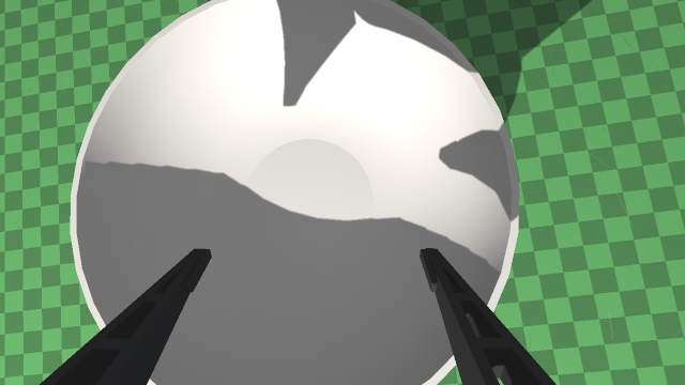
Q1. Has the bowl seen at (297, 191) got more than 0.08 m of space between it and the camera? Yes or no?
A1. yes

